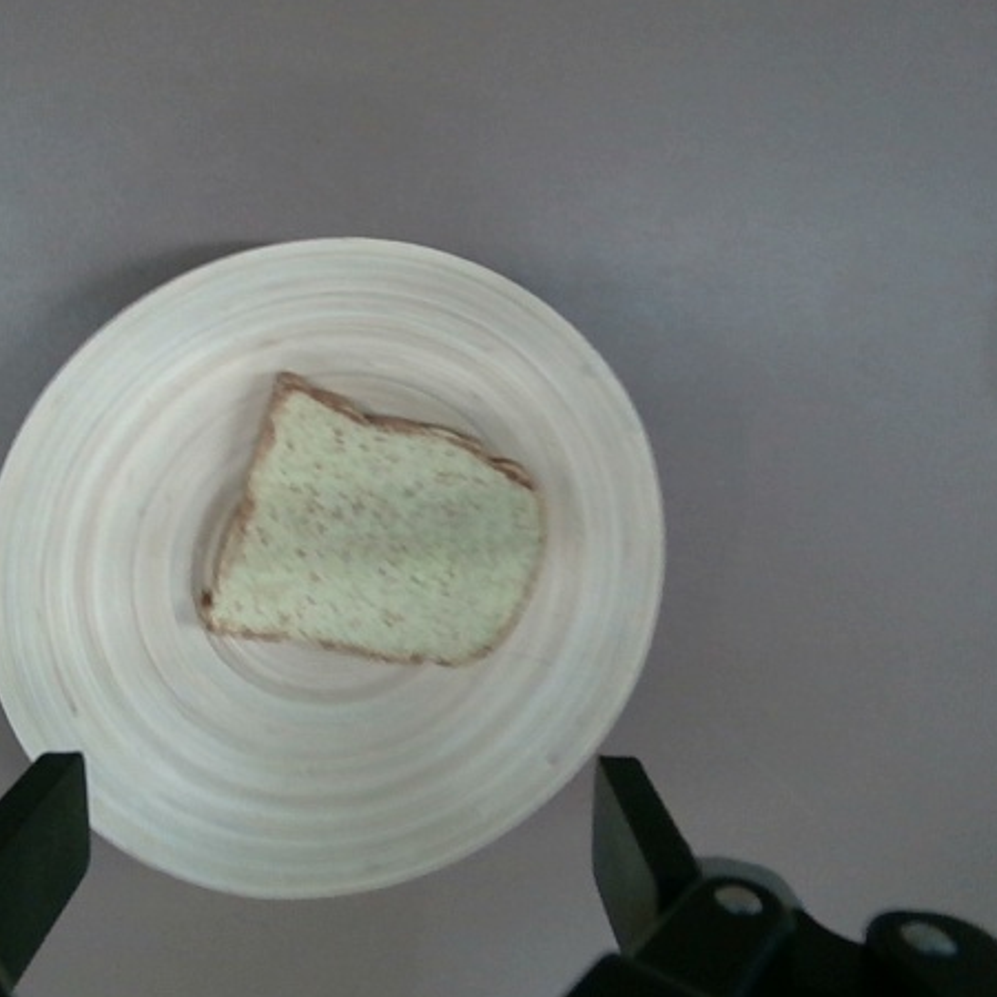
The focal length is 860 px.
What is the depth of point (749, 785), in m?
0.518
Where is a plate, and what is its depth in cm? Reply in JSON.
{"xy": [125, 608], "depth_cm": 37.0}
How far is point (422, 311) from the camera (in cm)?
36.4
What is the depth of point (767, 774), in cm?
52.0
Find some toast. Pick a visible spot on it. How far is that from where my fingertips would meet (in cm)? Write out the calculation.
Where the fingertips would meet: pixel (340, 806), depth: about 16.4 cm
Toast: pixel (377, 526), depth: about 38.0 cm
Forward = object depth - fingertip depth = 38.0 - 16.4 = 21.6 cm
Right of the fingertips: about 0.3 cm
Down from the fingertips: about -4.3 cm
Straight-line distance = sqrt(forward^2 + right^2 + down^2) = sqrt(21.6^2 + 0.3^2 + (-4.3)^2) = 22.0 cm
